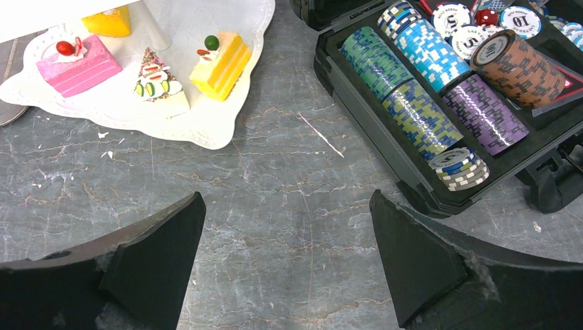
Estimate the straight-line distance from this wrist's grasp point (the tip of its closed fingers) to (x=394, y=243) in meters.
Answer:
0.055

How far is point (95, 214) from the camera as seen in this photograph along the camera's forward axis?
0.286 meters

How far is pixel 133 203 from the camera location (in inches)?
11.41

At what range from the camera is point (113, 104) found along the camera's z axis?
0.315 metres

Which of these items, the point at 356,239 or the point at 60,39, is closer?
the point at 356,239

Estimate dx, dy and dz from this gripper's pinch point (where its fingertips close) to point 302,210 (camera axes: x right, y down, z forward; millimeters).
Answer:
(13, 27, 140)

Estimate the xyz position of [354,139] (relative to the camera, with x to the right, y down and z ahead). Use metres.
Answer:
(0.068, -0.028, 0.314)

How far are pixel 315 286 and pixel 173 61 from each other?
0.936ft

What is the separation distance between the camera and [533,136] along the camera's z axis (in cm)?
26.1

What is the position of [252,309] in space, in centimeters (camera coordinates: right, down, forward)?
(-3.3, 12.6, 26.1)

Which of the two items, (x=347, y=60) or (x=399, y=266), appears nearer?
(x=399, y=266)

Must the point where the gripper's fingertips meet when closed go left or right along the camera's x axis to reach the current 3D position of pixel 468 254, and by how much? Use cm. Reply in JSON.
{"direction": "right", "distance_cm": 4.6}

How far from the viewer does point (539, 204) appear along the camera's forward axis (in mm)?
276

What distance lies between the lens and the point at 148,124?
0.299 m

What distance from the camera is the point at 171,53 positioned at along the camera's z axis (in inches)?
13.47

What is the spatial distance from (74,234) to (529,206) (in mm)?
445

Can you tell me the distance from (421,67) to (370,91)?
0.053 meters

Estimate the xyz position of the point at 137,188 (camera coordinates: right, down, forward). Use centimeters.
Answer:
(-15.2, 2.2, 29.5)

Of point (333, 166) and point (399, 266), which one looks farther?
point (333, 166)

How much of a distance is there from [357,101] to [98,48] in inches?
10.61

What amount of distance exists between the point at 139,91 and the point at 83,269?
0.255m

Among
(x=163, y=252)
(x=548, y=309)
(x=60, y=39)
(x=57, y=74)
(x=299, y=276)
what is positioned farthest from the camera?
(x=60, y=39)

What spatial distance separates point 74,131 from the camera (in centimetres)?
31.3

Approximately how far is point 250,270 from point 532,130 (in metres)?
0.283

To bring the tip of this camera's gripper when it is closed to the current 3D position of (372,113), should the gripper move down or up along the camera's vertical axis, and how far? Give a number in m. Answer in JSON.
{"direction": "up", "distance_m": 0.064}

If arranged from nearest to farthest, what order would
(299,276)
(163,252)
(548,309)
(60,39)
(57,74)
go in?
(548,309), (163,252), (299,276), (57,74), (60,39)

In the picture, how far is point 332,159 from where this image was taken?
1.008 feet
